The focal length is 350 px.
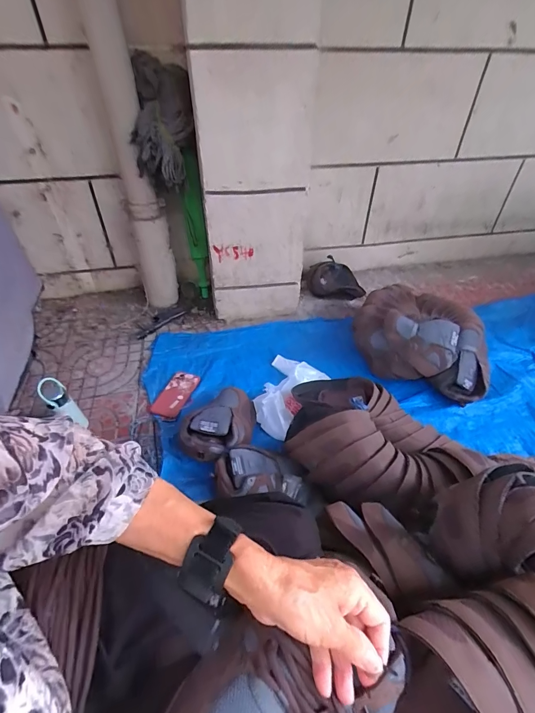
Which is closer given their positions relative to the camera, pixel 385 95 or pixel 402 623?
pixel 402 623

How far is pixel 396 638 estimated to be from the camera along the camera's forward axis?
0.33m

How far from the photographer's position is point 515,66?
1.08 metres

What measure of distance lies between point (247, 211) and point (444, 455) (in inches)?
33.20

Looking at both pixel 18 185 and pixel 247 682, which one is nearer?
pixel 247 682

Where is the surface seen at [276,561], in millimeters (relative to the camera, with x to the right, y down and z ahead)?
(7, 155, 263)

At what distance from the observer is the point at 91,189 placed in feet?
3.93

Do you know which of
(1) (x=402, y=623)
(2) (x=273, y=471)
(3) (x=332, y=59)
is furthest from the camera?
(3) (x=332, y=59)

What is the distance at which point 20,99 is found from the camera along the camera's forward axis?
1.05 meters

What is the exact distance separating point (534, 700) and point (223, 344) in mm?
1019

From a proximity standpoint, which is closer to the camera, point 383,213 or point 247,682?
point 247,682

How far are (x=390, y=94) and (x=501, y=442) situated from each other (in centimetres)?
108.8

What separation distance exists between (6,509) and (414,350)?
90.0 cm

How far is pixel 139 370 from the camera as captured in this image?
1.09m

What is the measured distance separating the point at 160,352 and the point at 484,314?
3.884 feet

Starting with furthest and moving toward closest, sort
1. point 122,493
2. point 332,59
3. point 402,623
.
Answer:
point 332,59, point 402,623, point 122,493

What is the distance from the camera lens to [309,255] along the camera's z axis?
56.46 inches

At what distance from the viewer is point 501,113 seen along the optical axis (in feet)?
3.92

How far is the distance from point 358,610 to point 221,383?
0.83 meters

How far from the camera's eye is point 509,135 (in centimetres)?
126.6

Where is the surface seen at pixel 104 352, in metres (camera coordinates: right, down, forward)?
(-0.552, -0.015, 1.178)

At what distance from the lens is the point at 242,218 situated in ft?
3.55

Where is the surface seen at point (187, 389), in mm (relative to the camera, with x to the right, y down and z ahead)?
(-237, 96, 1024)
